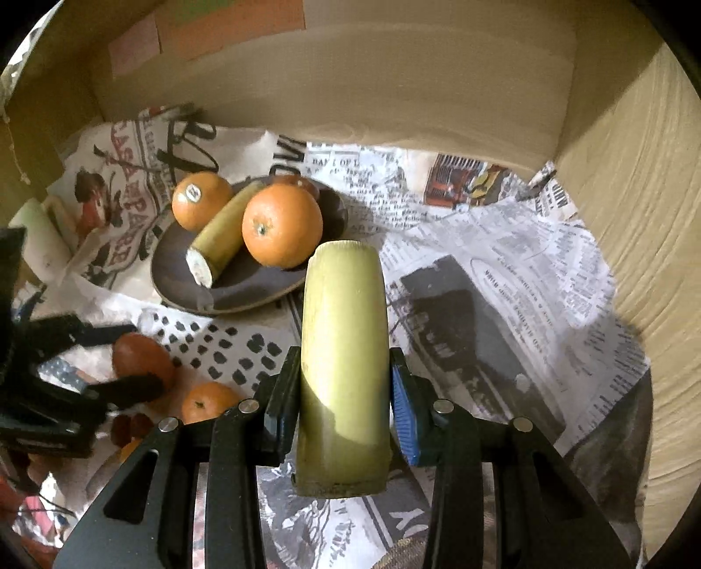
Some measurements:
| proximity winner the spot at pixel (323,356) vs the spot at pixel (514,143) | the spot at pixel (323,356) |
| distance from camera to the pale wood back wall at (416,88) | 0.238 m |
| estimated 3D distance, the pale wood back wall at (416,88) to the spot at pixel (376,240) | 0.195 m |
